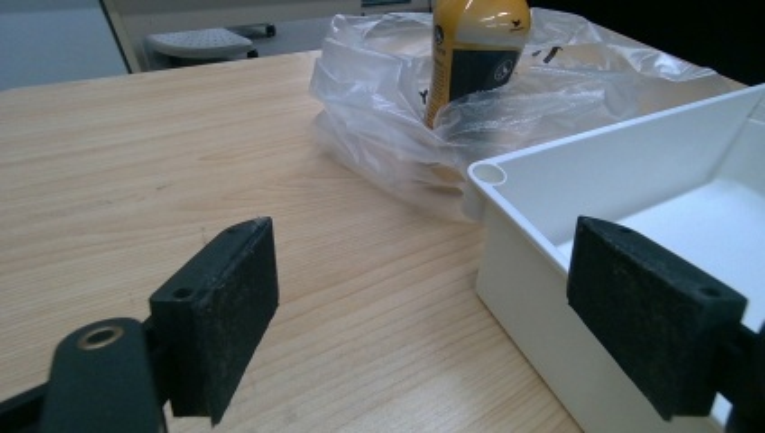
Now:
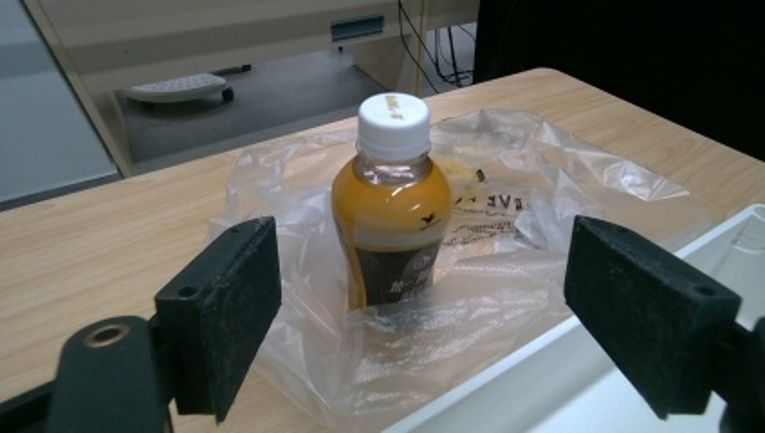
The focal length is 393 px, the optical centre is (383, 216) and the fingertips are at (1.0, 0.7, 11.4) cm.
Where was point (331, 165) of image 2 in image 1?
[401, 46]
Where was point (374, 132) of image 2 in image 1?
out of view
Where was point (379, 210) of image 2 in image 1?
[480, 10]
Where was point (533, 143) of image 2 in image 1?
[578, 38]
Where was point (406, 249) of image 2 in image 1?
[496, 49]
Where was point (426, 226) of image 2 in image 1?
[514, 29]
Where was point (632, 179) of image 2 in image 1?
[664, 65]
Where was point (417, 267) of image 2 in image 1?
[496, 79]
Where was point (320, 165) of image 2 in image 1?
[392, 44]
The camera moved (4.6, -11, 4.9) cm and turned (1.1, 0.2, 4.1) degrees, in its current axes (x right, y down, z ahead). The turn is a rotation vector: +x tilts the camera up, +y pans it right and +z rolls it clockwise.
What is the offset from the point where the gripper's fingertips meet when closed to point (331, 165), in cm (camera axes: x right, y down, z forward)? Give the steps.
Match in image 1: (401, 46)
Lens distortion: small
Corrected for the turn = (401, 46) rotated by (-1.1, -0.2, -4.1) degrees = (388, 54)
Parallax in y = 54 - 165 = -111 px
Pixels from centre = 54 - 216 = -162 px
Depth = (focal length * move down - pixels from centre * move ahead) / parallax = (393 * (-11) - (-162) * 4.9) / (-111) = (-4323 - (-793.8)) / (-111) = -3529.2 / (-111) = 31.8 cm
Right of the camera = (x - centre x) * depth / focal length = (331 - 383) * 31.8 / 393 = -4.2 cm
Down from the camera = (y - centre y) * depth / focal length = (165 - 216) * 31.8 / 393 = -4.1 cm
From the fingertips = (right, down, depth) - fingertips = (-4.2, -4.1, 31.8) - (1.0, 0.7, 11.4) = (-5.2, -4.8, 20.4) cm
Would closing now pinch that exact spot? no
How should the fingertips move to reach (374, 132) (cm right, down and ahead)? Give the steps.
Match in image 1: out of view, so can't triangulate
Depth ≈ 15.5 cm
Right of the camera = (x - centre x) * depth / focal length = (374 - 383) * 15.5 / 393 = -0.4 cm
Down from the camera = (y - centre y) * depth / focal length = (132 - 216) * 15.5 / 393 = -3.3 cm
From the fingertips = (right, down, depth) - fingertips = (-0.4, -3.3, 15.5) - (1.0, 0.7, 11.4) = (-1.4, -4.0, 4.1) cm
Would closing now pinch that exact spot? no
